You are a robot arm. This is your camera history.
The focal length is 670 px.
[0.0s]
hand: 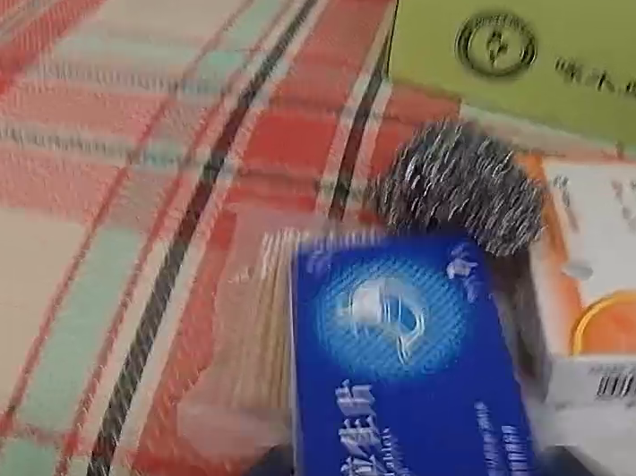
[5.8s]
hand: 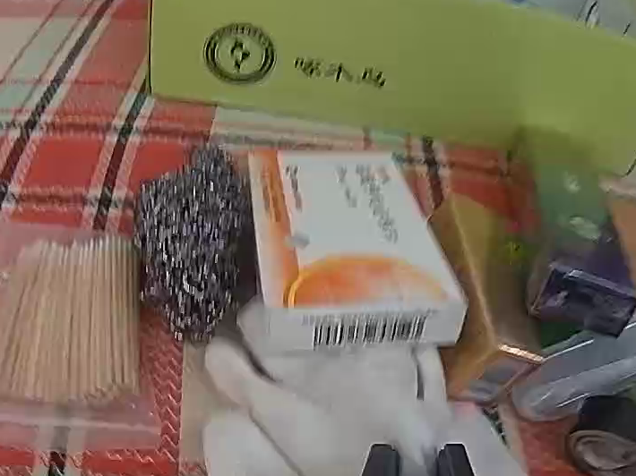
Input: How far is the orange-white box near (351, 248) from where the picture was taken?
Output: around 0.232 m
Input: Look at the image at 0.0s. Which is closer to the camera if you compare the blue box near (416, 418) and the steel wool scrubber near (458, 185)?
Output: the blue box
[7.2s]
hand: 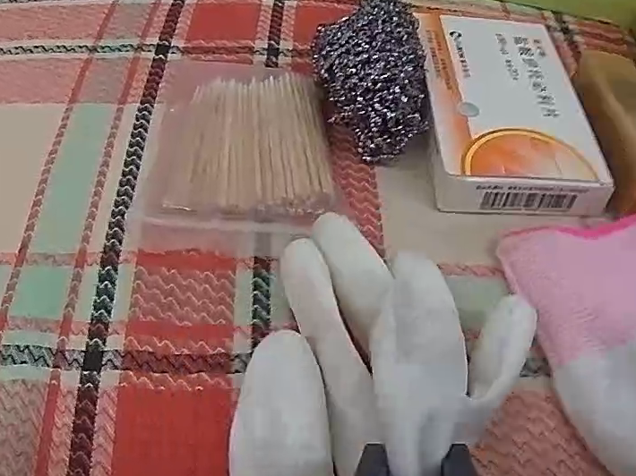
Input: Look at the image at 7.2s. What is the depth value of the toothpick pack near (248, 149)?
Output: around 0.232 m
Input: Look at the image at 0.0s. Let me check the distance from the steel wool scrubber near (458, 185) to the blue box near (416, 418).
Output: around 0.080 m
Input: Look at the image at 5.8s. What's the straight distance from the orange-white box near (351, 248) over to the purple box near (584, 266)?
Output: around 0.085 m
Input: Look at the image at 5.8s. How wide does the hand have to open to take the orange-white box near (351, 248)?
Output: around 0.065 m
